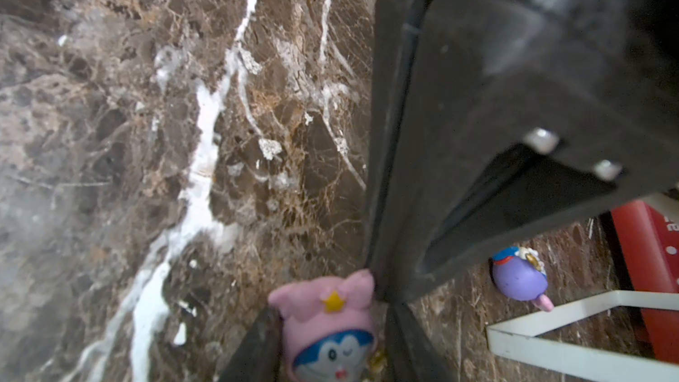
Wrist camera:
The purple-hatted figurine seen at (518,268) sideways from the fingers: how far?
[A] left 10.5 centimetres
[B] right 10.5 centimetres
[B] right 10.5 centimetres

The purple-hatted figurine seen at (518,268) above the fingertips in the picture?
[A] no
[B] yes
[B] yes

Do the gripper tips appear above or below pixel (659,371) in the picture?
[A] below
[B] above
[B] above

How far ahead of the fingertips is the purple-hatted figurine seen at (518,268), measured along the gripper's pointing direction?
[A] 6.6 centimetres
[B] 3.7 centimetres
[A] 6.6 centimetres

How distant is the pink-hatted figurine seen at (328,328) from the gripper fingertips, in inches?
0.4 inches

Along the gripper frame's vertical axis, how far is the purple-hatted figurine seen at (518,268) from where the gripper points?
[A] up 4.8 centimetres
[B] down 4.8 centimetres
[B] down 4.8 centimetres

